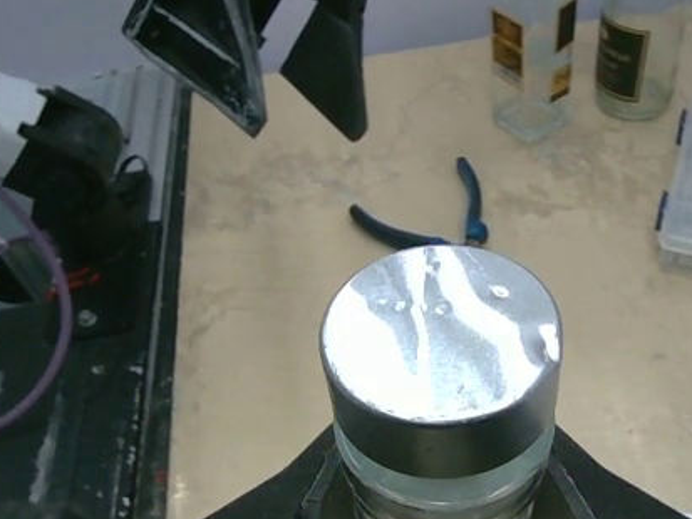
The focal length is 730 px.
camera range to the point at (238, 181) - 29.4 in.
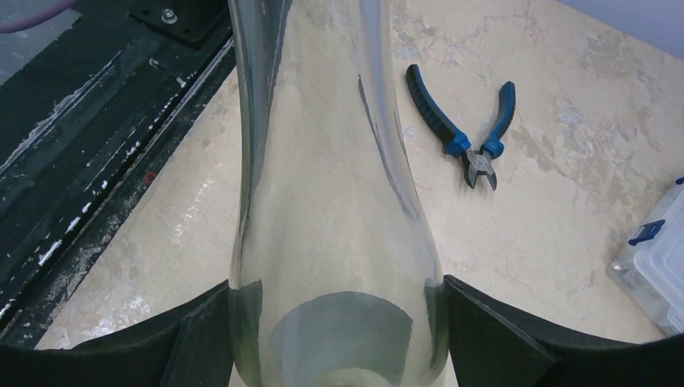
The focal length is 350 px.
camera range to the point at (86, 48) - 11.7 in.
